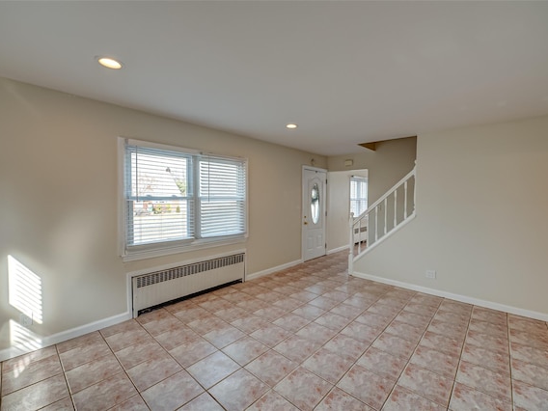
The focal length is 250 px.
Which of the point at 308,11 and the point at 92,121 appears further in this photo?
the point at 92,121

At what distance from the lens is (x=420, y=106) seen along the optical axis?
2.70m

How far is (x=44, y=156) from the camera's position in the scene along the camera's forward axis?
2.51 m

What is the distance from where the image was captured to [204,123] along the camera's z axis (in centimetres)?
357

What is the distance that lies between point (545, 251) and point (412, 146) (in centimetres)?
257

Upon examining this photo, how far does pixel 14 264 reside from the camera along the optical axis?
2.39m

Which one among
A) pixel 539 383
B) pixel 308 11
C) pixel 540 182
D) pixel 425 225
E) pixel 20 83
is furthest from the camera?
pixel 425 225

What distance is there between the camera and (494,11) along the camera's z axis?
4.29ft

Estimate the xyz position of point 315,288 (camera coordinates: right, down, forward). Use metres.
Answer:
(0.67, 1.35, 3.98)

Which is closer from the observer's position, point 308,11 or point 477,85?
point 308,11

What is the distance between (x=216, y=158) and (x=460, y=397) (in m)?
3.73

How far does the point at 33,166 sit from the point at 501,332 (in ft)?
16.8

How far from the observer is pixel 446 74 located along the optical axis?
78.8 inches

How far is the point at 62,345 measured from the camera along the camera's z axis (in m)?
2.55

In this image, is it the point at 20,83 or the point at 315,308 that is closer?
the point at 20,83

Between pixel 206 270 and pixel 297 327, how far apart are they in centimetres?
167

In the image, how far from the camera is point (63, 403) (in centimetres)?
183

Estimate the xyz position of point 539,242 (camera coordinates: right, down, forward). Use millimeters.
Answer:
(3282, 457, 2925)

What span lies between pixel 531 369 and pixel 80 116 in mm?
4880

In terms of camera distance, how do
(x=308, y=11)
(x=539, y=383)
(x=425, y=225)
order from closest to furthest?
(x=308, y=11)
(x=539, y=383)
(x=425, y=225)

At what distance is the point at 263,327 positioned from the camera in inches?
111

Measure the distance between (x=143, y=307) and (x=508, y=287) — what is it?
4.70 metres

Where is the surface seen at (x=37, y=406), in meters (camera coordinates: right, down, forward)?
(-1.66, 1.41, 1.81)
